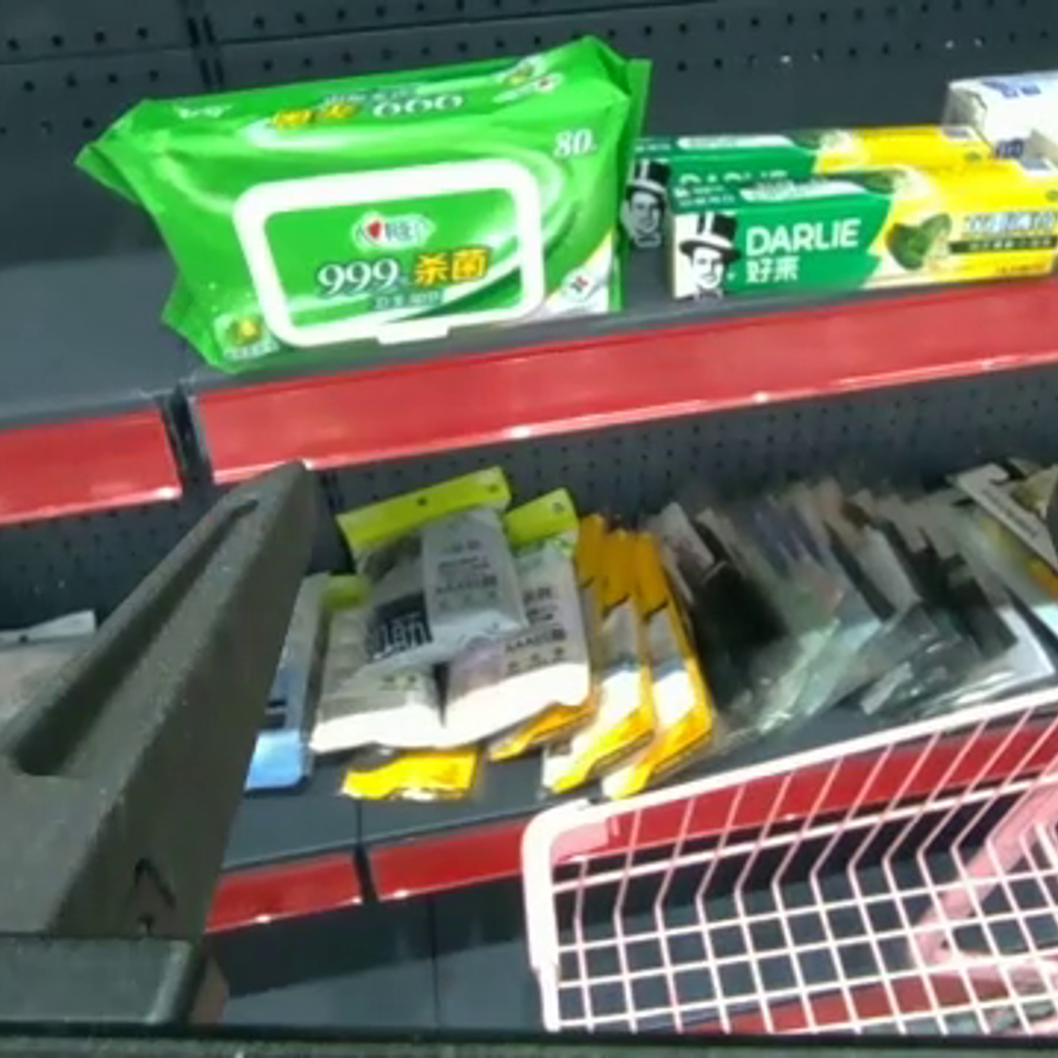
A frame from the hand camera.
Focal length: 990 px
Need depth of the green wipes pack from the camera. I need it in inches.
Looks like 14.9 in.
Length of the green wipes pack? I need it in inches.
It measures roughly 7.1 in.
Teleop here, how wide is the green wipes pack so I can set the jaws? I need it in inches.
4.2 in wide.
